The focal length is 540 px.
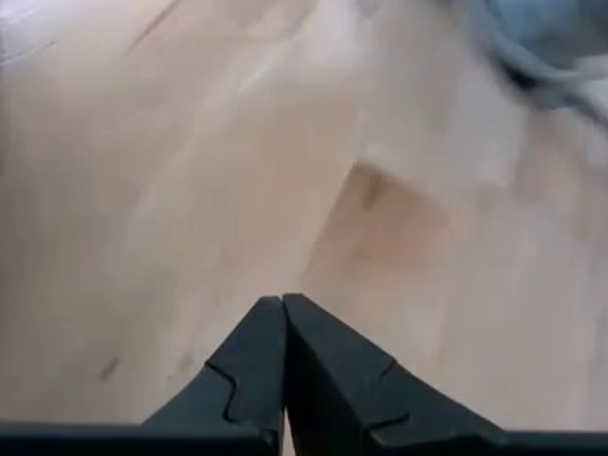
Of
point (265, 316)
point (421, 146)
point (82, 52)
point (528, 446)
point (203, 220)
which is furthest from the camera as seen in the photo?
point (421, 146)

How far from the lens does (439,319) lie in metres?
0.168

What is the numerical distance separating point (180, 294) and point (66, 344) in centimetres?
3.2

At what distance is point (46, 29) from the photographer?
0.590 ft

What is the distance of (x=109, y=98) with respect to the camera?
172 millimetres

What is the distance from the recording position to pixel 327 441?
73mm

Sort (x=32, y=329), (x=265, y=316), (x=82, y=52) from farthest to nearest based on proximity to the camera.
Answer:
(x=82, y=52) > (x=32, y=329) > (x=265, y=316)

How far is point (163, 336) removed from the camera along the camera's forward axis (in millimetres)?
134

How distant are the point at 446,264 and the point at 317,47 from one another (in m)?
0.105

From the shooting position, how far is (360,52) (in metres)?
0.235

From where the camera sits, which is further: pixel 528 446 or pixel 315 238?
pixel 315 238

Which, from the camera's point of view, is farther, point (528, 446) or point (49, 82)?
point (49, 82)

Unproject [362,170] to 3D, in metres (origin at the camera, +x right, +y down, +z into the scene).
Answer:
(0.019, -0.020, 0.193)

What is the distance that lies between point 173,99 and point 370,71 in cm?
8.9

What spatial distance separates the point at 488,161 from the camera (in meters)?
0.221

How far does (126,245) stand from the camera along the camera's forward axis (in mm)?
144

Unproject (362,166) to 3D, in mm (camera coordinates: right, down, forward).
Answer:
(20, -21, 195)

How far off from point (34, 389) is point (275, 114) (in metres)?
0.121

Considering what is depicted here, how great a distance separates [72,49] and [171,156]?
5.6cm

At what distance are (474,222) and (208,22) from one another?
0.412 feet

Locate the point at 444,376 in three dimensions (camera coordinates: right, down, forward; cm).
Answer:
(3.8, 4.1, 15.7)

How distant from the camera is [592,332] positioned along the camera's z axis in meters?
0.187
